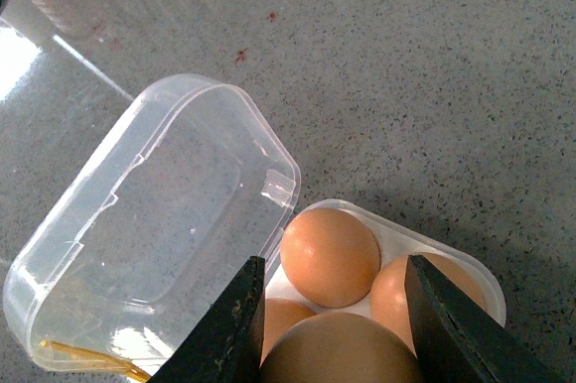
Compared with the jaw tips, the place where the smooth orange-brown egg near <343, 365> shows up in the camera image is lower.
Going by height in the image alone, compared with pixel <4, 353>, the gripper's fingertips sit higher.
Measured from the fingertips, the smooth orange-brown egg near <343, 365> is 1 inch away.
